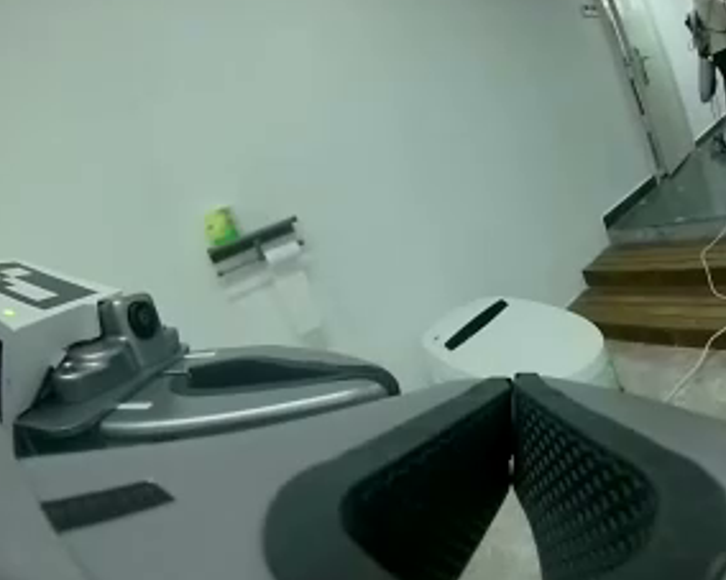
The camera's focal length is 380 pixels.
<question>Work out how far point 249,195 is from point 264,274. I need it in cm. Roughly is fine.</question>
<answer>Approx. 25 centimeters.</answer>
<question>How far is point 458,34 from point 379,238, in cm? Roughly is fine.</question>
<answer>Approx. 105 centimeters.</answer>
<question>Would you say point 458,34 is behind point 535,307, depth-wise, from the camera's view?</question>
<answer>Yes.</answer>
